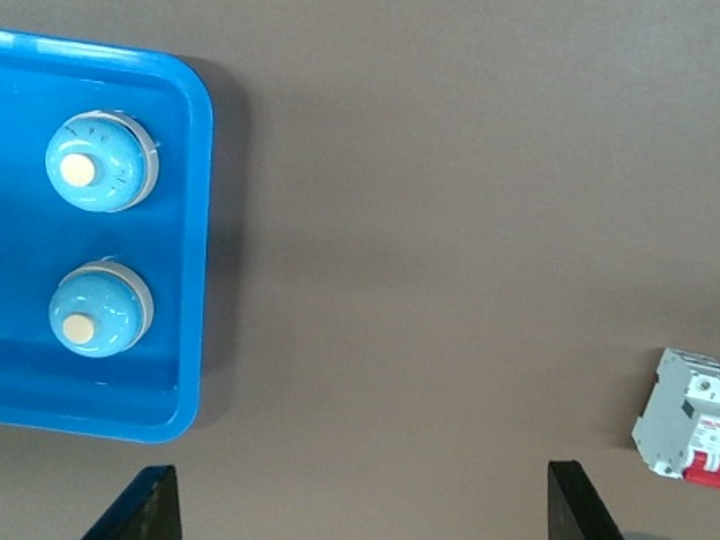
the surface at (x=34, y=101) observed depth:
41.0 cm.
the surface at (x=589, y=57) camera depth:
36.9 cm.
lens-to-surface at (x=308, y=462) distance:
47.9 cm.
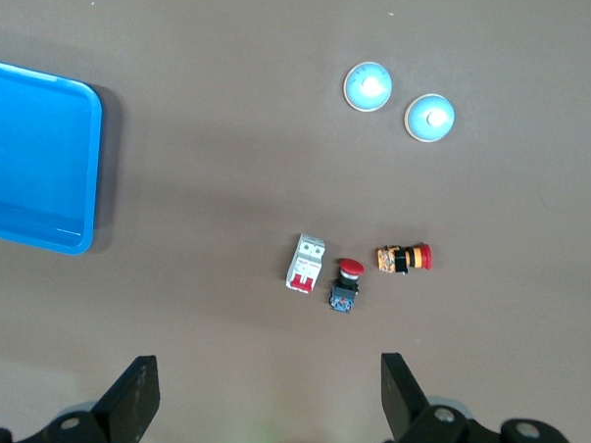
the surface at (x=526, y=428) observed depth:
9.5 cm.
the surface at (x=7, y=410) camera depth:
72.8 cm.
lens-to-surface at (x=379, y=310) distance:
61.4 cm.
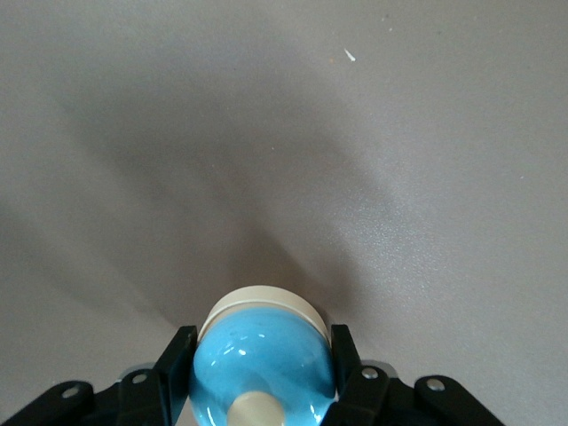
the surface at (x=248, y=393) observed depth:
11.8 cm.
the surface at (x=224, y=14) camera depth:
15.1 cm.
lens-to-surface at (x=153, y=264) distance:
16.6 cm.
